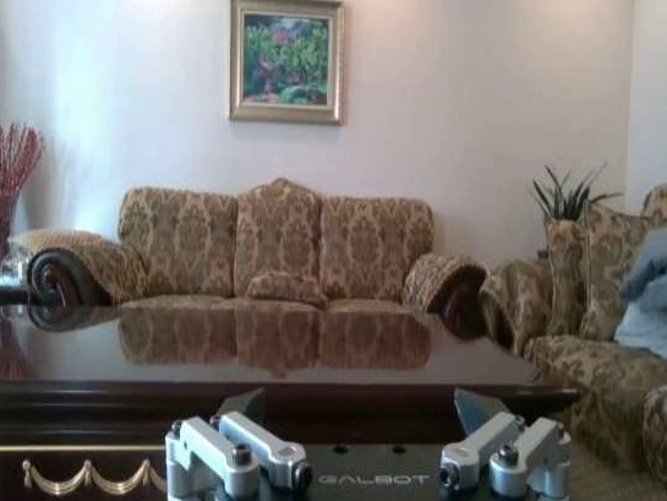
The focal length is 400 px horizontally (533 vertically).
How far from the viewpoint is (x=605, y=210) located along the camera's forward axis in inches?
62.08

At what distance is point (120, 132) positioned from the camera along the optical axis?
9.320ft

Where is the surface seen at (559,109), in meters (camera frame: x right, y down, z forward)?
(1.717, -0.801, 3.003)

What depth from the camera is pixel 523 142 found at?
2.99 metres

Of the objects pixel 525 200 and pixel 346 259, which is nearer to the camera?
pixel 346 259

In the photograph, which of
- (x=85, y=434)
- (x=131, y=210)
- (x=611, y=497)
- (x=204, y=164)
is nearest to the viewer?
(x=85, y=434)

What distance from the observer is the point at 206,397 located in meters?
0.78

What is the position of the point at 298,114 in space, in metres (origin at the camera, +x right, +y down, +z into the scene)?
(-0.256, -0.734, 2.899)

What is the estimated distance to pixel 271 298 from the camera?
6.963ft

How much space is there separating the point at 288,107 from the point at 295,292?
3.971 feet

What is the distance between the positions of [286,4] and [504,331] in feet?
7.27

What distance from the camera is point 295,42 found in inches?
113.89

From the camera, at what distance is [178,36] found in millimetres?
2854

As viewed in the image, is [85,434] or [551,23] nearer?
[85,434]

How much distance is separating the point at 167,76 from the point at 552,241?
8.453ft

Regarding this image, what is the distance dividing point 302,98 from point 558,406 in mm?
2449

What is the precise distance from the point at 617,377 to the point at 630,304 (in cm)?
33.6

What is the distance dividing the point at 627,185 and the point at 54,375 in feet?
12.02

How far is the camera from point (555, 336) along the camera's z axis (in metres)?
1.59

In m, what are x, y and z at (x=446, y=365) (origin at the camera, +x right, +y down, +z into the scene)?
(0.272, 0.208, 0.950)

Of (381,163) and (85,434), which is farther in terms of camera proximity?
(381,163)

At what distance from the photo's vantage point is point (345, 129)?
2.92m

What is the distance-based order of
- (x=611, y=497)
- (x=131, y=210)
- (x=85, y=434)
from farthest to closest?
(x=131, y=210), (x=611, y=497), (x=85, y=434)
